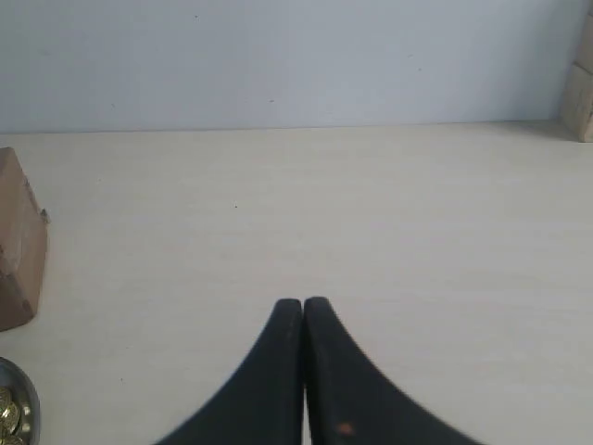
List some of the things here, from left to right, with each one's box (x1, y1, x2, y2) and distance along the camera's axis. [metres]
- brown cardboard box: [0, 148, 47, 331]; 0.400 m
- dark metal bowl: [0, 357, 41, 445]; 0.309 m
- beige wooden block: [561, 65, 593, 142]; 0.591 m
- beige wooden block: [576, 16, 593, 73]; 0.573 m

